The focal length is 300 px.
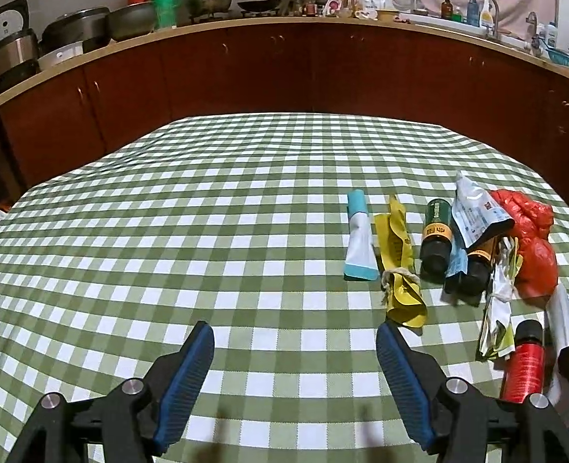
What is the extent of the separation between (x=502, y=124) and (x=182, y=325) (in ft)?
5.881

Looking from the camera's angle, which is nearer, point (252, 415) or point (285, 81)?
point (252, 415)

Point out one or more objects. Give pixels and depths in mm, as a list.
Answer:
- black cap (530,331): 126 mm
- red plastic bag (533,247): 162 mm
- yellow wrapper (399,261): 186 mm
- green checked table (198,237): 243 mm

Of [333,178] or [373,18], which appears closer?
[333,178]

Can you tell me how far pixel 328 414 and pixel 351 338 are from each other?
4.8 centimetres

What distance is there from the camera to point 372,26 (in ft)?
4.667

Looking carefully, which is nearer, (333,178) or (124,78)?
(333,178)

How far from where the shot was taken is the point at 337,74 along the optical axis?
174.5 centimetres

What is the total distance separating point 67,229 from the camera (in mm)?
270

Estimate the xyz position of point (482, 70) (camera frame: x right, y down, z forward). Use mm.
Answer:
(1023, -873, 1179)

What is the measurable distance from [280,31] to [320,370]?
5.876 ft

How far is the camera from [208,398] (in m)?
0.140

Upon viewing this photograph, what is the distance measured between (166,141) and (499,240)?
0.473 meters

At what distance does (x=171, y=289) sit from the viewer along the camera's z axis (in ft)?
0.661

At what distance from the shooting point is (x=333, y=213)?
257 millimetres

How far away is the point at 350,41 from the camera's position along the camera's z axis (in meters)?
1.556

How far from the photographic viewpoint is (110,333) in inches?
6.80

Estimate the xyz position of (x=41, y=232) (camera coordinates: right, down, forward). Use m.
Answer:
(-0.285, -0.005, 0.271)
